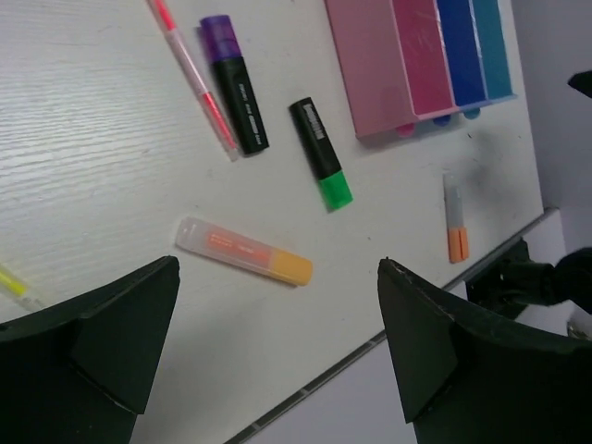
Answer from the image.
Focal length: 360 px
1. How far are the tips of the gripper jaws from the purple marker at pixel (234, 83)? Reply in plain English.
184 millimeters.
2. Quick check: fingertips to the green marker at pixel (321, 153), along the approach axis, how far? Reply in plain English.
179 millimeters ahead.
3. Tell me how far the end effector's fingertips are from the orange marker at pixel (245, 252). Reply in plain English.
Something like 136 millimeters.
4. left/right distance from the fingertips to the thin pink pen
Reply in plain English.
Around 67 millimeters to the left.
